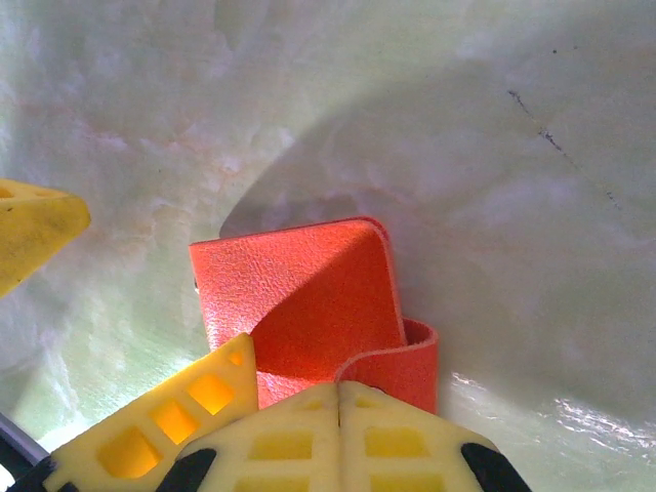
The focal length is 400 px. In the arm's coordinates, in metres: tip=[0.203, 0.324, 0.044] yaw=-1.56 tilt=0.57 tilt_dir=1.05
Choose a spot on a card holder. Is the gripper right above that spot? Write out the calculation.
Card holder: pixel (308, 297)
Spot straight below the gripper: (388, 353)
Gap right in the picture ≈ -0.019 m
Gap up in the picture ≈ 0.018 m
Picture right, in the arm's axes = (cos(yaw), sin(yaw)) = (cos(-1.56), sin(-1.56)) = (0.011, -1.000)
Picture up, in the arm's axes = (-sin(yaw), cos(yaw)) = (1.000, 0.011)
Move = gap right × picture right + gap up × picture up = -0.019 × (0.011, -1.000) + 0.018 × (1.000, 0.011) = (0.018, 0.019) m
New position = tip + move = (0.203, 0.324) + (0.018, 0.019) = (0.221, 0.343) m
Length of the move = √(0.018² + 0.019²) = 0.026 m
Lined up (within 0.02 m)? 0.026 ≥ 0.02, so no
